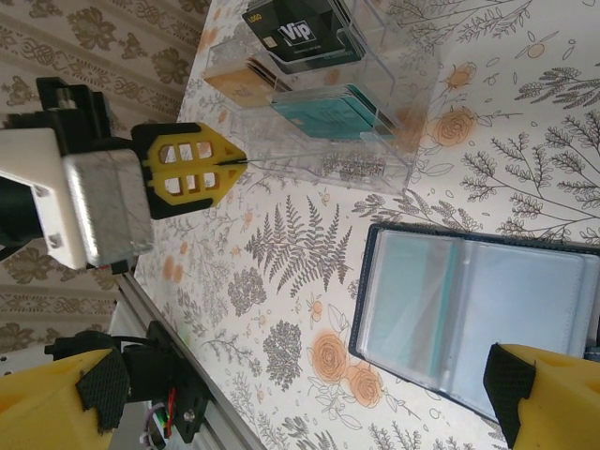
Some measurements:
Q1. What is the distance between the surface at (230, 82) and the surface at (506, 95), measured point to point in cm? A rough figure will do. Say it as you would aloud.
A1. twenty-three centimetres

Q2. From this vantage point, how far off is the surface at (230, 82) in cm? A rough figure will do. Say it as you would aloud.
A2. thirty-three centimetres

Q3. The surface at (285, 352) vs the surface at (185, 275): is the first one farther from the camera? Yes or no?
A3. no

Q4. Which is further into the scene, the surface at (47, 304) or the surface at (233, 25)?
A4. the surface at (47, 304)

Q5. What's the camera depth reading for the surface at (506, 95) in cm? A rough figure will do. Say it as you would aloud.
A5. twenty-three centimetres

